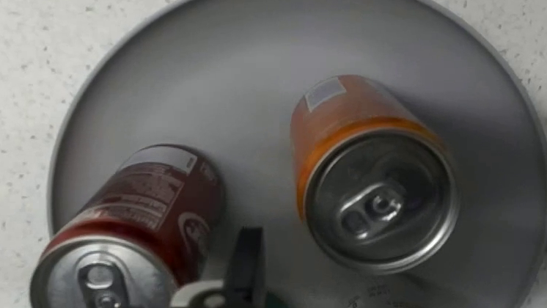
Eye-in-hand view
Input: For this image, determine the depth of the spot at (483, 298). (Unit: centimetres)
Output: Looks like 30.2 cm.
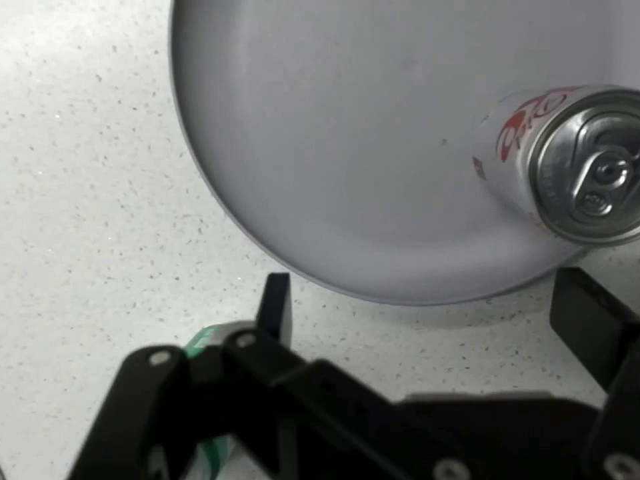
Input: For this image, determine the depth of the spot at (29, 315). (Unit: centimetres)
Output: Looks like 34.0 cm.
